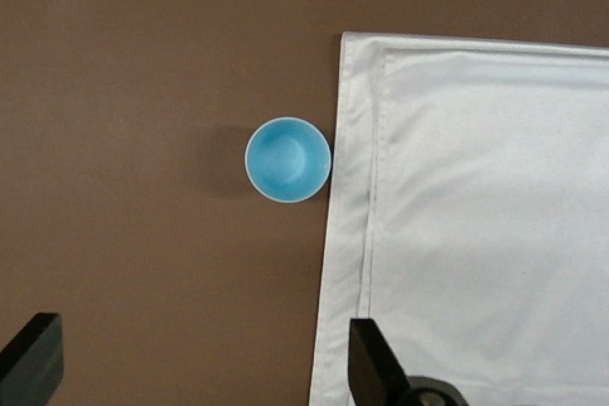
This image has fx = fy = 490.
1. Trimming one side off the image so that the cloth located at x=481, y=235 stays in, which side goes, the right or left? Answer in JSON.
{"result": "left"}
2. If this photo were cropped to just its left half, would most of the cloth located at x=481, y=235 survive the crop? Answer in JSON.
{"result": "no"}
